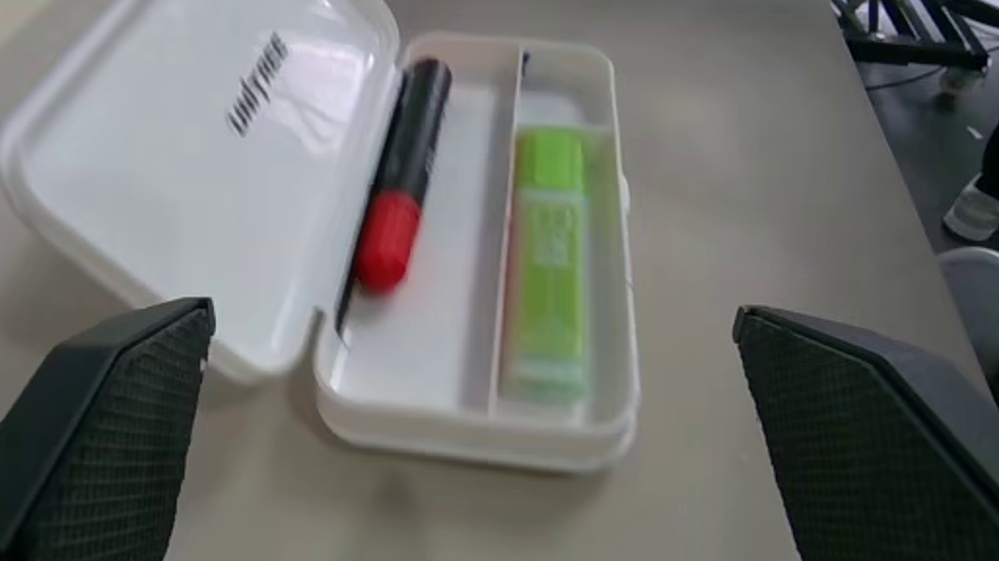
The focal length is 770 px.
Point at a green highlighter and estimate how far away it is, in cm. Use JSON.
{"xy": [545, 360], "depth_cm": 21.0}
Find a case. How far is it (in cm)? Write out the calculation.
Location: (195, 150)
Edges: (83, 37), (631, 331)
Size in pixels = sqrt((631 - 83)^2 + (331 - 37)^2) = 622 px
Actual size: about 16.3 cm
Distance from the camera = focal length * actual size / size in pixels = 770 * 16.3 / 622 = 20.2 cm
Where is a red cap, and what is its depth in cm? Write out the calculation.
Location: (383, 249)
Edges: (361, 235), (410, 248)
Size in pixels = sqrt((410 - 361)^2 + (248 - 235)^2) = 51 px
Actual size: about 1.6 cm
Distance from the camera = focal length * actual size / size in pixels = 770 * 1.6 / 51 = 24.2 cm
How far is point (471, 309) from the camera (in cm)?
23.5
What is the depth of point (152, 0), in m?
0.212
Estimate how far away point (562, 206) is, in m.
0.251
